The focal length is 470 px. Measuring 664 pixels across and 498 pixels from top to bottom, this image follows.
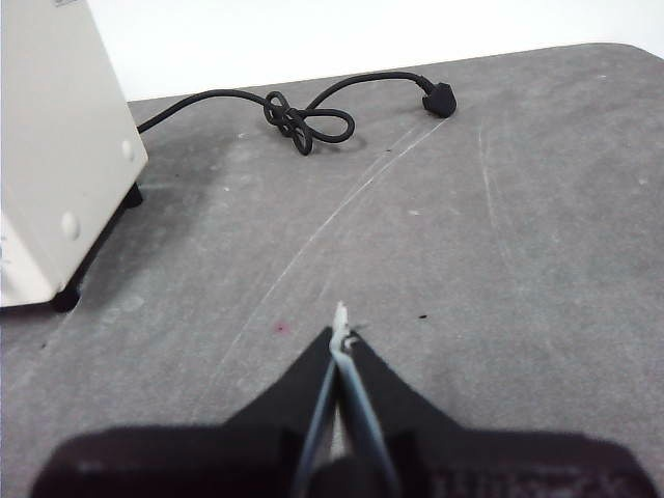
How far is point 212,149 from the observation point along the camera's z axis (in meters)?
0.533

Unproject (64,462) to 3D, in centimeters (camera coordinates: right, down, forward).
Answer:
(-3.1, 2.4, 5.2)

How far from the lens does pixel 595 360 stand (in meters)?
0.248

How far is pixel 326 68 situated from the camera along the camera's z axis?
0.696 meters

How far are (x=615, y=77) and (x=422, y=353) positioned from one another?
1.607 feet

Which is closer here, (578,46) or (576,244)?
(576,244)

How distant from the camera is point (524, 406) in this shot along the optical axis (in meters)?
0.231

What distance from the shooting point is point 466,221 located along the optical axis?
0.362 m

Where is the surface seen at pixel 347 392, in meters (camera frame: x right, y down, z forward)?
(0.002, 0.033, 0.106)

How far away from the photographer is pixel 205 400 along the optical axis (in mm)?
256

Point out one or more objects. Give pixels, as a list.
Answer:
- black cord [305, 120]

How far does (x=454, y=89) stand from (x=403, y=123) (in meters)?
0.116

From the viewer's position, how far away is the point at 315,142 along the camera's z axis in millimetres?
517

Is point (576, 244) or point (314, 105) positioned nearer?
point (576, 244)

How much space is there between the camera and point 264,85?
27.69 inches

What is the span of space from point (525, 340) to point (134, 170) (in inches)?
13.81

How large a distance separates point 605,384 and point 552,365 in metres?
0.025

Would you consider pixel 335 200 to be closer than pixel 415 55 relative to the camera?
Yes
